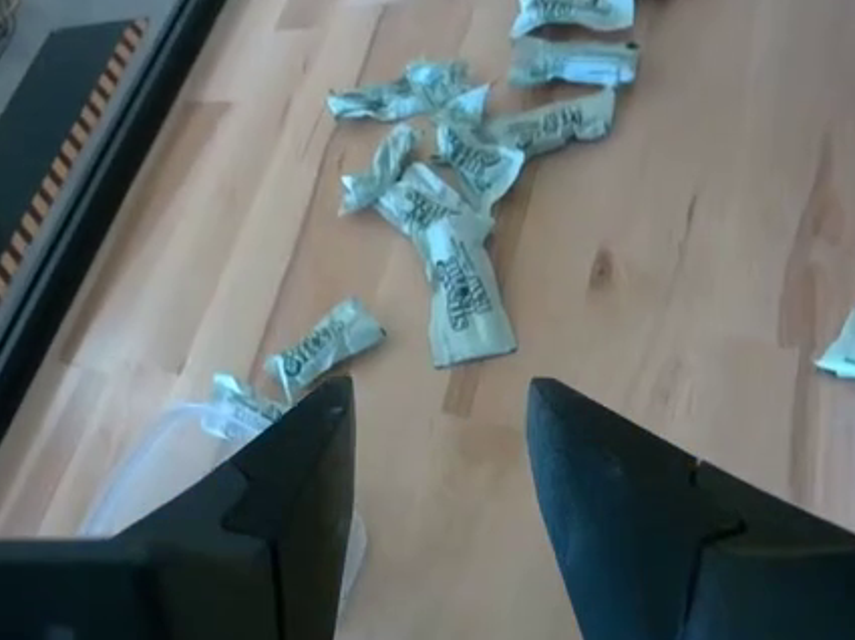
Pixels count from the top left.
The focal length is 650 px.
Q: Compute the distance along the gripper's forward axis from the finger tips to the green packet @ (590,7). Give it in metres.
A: 0.228 metres
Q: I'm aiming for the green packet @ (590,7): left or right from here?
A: Right
